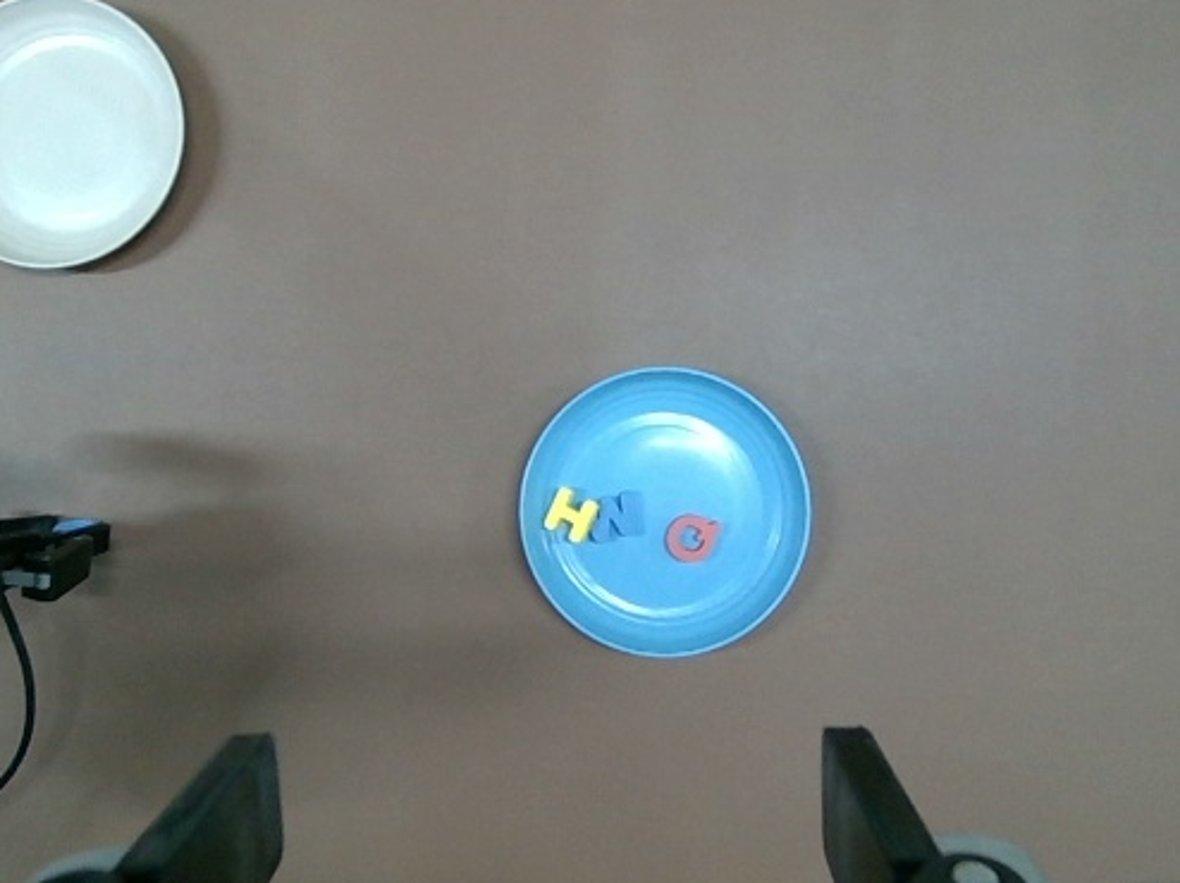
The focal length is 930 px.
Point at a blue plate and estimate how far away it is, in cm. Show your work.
Position in the image: (665, 497)
Opposite edges: (521, 511), (808, 511)
Apparent size = 808 - 521 = 287 px
Physical size ≈ 19.6 cm
Depth = focal length · physical size / apparent size = 930 · 19.6 / 287 = 63.5 cm
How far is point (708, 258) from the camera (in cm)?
65.4
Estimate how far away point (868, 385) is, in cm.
64.7
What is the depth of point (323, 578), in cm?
66.7
